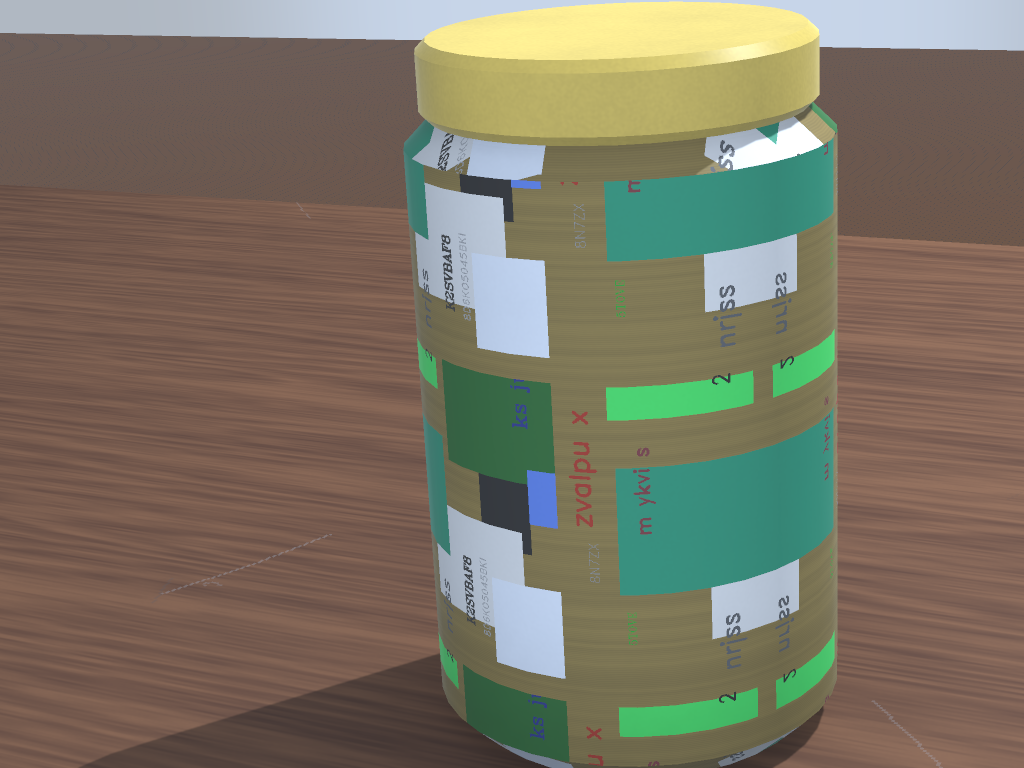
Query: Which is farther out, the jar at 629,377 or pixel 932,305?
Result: pixel 932,305
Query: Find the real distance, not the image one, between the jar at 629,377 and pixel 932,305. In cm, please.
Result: 34.4 cm
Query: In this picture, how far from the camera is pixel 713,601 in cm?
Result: 35.2 cm
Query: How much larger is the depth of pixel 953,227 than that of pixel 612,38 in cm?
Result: 293.1 cm
